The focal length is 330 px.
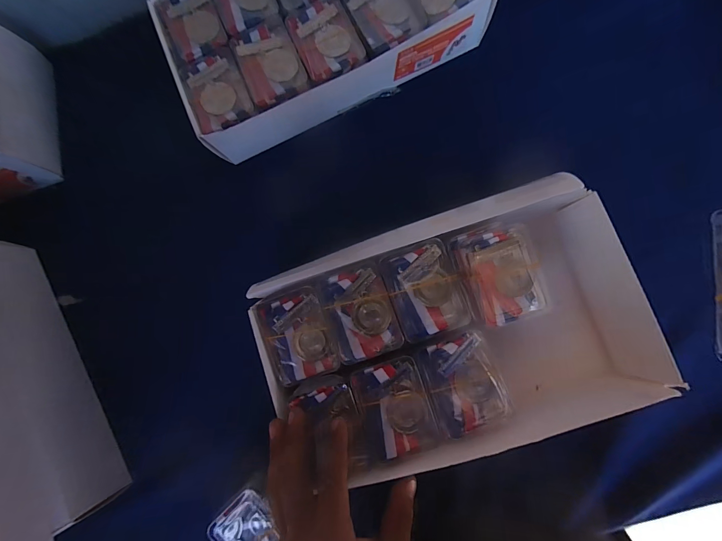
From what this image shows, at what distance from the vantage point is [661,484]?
1.031ft

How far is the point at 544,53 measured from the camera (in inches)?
14.16

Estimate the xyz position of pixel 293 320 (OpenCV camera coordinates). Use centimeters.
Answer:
(-5.9, 4.4, 29.1)

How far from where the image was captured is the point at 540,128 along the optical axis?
37.6 centimetres

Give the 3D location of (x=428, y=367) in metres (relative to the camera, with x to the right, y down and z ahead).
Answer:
(0.056, 0.081, 0.275)

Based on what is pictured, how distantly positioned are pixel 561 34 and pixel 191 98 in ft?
1.29

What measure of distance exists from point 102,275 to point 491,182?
0.51 metres

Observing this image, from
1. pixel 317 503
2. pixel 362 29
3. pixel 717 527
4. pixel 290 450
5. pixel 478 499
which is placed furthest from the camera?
pixel 717 527

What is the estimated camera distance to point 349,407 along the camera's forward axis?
0.27m

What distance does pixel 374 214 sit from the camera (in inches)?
18.58

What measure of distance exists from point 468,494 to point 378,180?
38.5 cm

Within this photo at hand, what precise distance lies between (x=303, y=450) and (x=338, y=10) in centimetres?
39.2

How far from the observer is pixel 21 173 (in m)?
0.36

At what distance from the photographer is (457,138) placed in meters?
0.41

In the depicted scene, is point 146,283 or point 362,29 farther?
point 146,283

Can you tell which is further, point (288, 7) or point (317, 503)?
point (288, 7)

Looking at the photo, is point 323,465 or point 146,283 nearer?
point 323,465

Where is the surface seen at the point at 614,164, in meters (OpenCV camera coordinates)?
(0.271, -0.112, 0.352)

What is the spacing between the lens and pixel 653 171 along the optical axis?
1.103ft

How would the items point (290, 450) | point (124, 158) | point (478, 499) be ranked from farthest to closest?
point (124, 158)
point (478, 499)
point (290, 450)

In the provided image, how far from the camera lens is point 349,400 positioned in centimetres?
27.5

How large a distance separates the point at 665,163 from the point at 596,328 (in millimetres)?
183

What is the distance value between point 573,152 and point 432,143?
0.16 metres
